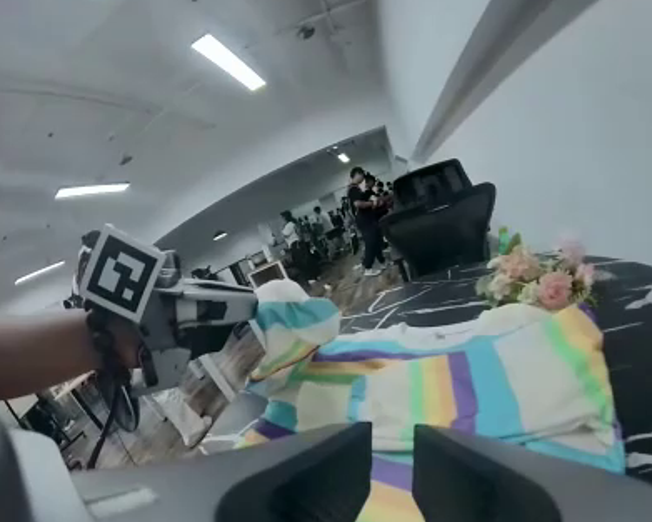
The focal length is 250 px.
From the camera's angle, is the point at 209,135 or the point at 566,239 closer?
the point at 566,239

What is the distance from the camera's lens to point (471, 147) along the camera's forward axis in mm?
1521

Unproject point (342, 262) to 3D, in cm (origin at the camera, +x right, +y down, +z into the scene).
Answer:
(35.7, 3.1, 558.8)

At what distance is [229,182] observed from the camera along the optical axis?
442.5cm

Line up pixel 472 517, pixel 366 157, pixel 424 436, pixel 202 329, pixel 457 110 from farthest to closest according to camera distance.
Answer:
pixel 366 157
pixel 457 110
pixel 202 329
pixel 424 436
pixel 472 517

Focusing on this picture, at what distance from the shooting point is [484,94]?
1.075 meters

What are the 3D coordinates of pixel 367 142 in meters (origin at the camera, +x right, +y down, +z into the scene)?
(0.696, -2.247, 4.610)

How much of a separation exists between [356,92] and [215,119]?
229.6cm

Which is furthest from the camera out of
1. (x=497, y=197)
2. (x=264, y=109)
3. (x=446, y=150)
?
(x=264, y=109)

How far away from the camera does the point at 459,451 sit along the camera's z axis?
6.3 centimetres

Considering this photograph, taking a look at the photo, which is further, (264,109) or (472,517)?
(264,109)

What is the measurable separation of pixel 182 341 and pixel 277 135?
4397mm

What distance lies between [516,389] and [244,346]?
11.222 feet

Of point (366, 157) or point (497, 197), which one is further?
point (366, 157)

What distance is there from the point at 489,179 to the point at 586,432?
169.1 centimetres

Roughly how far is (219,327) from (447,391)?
257mm

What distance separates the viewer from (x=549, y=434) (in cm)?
10.6

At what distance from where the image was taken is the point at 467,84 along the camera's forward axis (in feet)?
3.908

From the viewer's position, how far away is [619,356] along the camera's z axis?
0.425 ft

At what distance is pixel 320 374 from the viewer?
14.93 inches

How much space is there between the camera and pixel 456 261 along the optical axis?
1120 mm

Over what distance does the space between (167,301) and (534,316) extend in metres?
0.403

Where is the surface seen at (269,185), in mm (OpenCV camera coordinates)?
(-1124, -1454, 5051)
